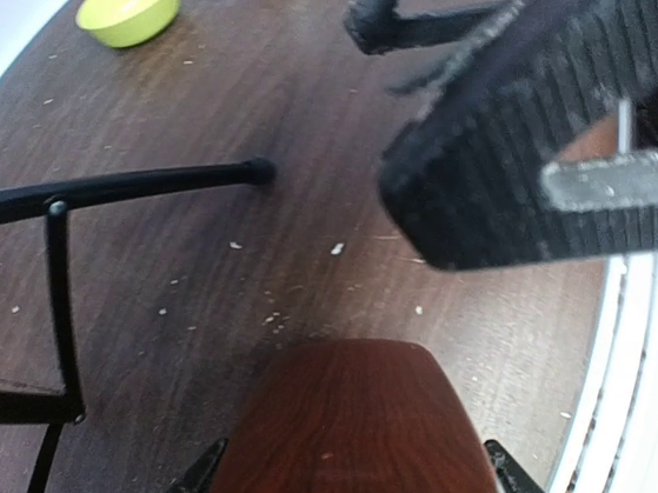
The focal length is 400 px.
### Let me know the depth of the point at [549, 478]. A rough figure will do.
Around 0.19 m

### How far is the point at [64, 33] from the point at [133, 228]? A rough figure will do.
Around 0.34 m

### Estimate the distance that separates the point at [18, 322] and the point at [549, 478]. A rough figure will do.
Around 0.41 m

### How far does the point at [331, 182] lie from the point of view of this shot? A rough figure will do.
Around 0.27 m

### what depth is the point at [11, 245] at
A rough figure will do.
Around 0.28 m

### Find the distance between the point at [18, 322] and the camera. A rough figure will do.
Around 0.25 m

### In this photo, does the point at [133, 228] lie less than 0.13 m from the point the shot was taken from? Return a boolean.
False

### How far is the point at [331, 182] from the point at [329, 487]? A rough figure will do.
Around 0.23 m

